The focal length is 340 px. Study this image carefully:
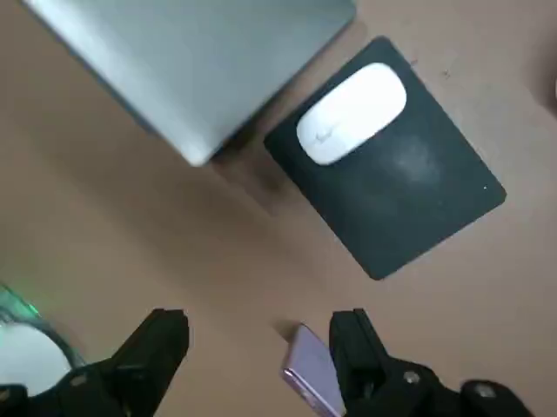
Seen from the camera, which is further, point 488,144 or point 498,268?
point 498,268

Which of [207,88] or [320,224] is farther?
[320,224]

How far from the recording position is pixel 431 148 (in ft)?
1.11

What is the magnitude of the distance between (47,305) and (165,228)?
9.69 inches

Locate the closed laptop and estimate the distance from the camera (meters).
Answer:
(191, 61), 0.298 meters

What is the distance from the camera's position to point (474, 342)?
1.233 feet

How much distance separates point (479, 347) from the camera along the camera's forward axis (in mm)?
376

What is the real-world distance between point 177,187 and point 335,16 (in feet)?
0.83

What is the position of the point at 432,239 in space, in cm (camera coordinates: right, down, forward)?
(16.2, 2.9, 35.9)

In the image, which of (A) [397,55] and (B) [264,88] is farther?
(A) [397,55]

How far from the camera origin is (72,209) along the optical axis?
449 millimetres

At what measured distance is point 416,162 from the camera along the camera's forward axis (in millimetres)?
345

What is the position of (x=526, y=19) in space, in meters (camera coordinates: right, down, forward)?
(0.219, -0.173, 0.300)

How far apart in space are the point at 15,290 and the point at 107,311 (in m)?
0.16

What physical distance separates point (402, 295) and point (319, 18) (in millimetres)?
300

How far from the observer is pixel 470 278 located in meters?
0.36

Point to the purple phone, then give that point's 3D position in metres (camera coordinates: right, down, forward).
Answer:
[312, 381], at (0.032, 0.174, 0.342)

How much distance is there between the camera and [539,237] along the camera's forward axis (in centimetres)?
33.8

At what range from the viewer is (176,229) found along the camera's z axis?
42.2 centimetres

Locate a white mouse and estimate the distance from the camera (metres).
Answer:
(353, 113), 0.324 metres
